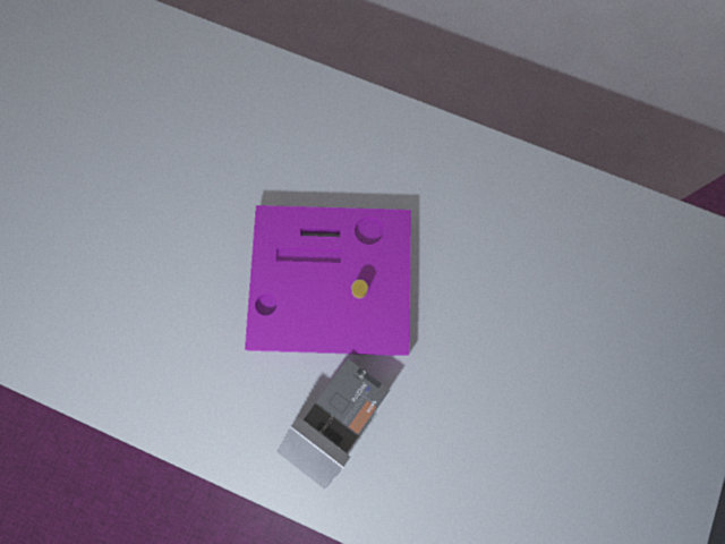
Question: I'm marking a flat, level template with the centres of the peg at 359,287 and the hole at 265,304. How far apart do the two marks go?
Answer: 11.9 cm

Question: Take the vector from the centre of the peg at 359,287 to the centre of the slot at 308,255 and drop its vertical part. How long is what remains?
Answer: 8.0 cm

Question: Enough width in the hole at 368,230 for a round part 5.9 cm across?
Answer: no

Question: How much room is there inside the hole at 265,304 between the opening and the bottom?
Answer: 1.3 cm

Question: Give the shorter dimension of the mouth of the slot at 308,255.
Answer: 1.7 cm

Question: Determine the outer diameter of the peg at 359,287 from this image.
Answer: 1.9 cm

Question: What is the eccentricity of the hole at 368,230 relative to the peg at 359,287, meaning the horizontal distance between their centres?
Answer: 8.0 cm

